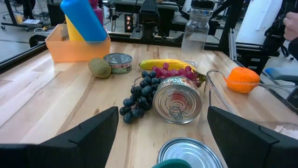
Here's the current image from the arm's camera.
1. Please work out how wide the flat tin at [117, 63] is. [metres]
0.064
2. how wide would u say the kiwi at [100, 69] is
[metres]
0.057
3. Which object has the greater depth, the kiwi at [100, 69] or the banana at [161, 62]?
banana
